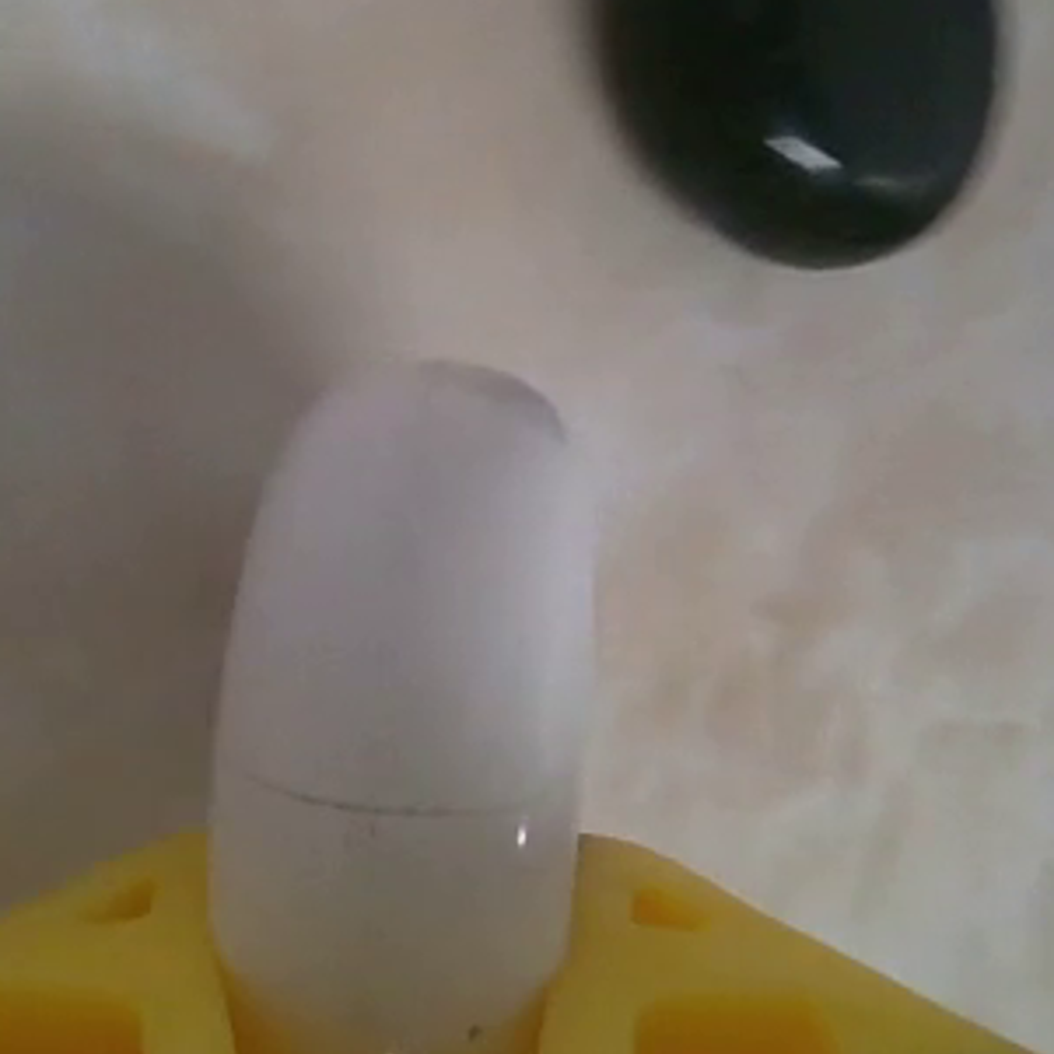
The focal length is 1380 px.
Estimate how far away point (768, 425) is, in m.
0.151
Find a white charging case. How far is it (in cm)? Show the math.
Location: (404, 695)
Endpoints: (216, 744), (579, 775)
Apparent size = √((579 - 216)² + (775 - 744)²) = 364 px
True size ≈ 1.9 cm
Distance = focal length · true size / apparent size = 1380 · 1.9 / 364 = 7.2 cm
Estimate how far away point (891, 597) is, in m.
0.165
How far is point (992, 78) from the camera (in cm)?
14.5
